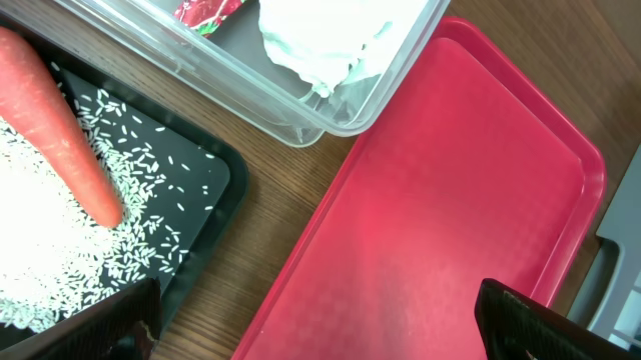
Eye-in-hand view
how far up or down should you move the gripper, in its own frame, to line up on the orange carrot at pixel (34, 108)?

up 1.1in

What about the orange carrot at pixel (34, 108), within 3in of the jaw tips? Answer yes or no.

no

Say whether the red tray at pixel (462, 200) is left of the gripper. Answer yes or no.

no

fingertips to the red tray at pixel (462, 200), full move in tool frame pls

right 5.6in, down 3.5in, forward 8.5in

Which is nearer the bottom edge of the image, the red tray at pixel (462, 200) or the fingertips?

the fingertips

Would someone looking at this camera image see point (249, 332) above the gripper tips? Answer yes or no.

no

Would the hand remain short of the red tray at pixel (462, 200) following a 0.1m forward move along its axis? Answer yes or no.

yes

